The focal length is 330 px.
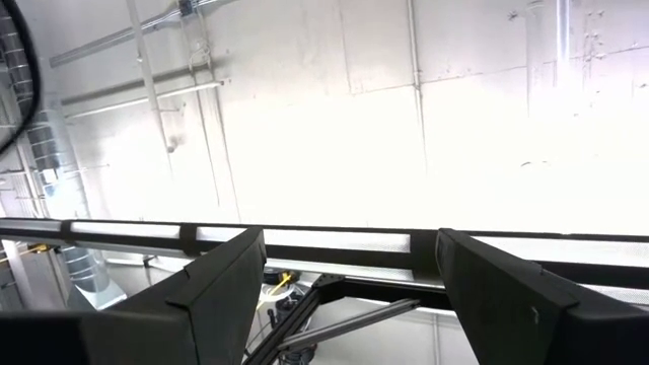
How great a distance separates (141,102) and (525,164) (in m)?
2.893

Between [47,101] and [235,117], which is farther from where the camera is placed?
[47,101]

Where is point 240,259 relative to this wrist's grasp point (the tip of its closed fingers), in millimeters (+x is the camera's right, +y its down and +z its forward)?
(-32, 0, -27)

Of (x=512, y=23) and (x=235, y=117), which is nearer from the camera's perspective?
(x=512, y=23)

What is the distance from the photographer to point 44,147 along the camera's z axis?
9.662ft

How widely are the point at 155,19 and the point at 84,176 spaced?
1847 mm

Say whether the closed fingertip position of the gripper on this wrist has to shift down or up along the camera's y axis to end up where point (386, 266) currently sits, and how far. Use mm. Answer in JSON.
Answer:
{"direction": "down", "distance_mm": 285}

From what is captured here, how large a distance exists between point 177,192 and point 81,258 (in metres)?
1.281

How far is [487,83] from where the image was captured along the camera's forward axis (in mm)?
1624

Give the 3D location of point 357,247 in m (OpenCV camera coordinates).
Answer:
(0.119, 0.243, 1.277)

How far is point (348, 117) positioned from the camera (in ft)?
6.627

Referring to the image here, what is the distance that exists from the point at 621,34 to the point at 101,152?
3850 millimetres

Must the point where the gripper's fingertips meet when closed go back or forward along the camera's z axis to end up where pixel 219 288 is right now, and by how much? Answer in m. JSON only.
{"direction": "back", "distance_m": 0.040}

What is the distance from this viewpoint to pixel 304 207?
2.326 meters

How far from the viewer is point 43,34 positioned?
3.074 metres

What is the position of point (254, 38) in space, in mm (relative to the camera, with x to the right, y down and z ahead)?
(-489, -991, 2201)

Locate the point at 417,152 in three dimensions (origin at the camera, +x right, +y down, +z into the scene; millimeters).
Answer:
(515, -186, 1871)

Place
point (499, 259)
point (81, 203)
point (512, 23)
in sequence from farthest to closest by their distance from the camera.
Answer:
point (81, 203), point (512, 23), point (499, 259)

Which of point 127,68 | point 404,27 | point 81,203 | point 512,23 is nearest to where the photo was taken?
point 512,23

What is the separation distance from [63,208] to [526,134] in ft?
12.523

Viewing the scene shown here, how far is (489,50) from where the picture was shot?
5.207ft

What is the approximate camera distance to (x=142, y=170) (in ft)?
9.762

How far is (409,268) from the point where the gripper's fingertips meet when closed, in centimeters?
115.4

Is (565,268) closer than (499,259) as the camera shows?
No

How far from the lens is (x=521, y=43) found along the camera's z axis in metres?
1.521

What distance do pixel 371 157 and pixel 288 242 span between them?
832mm

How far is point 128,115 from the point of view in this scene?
288.6 cm
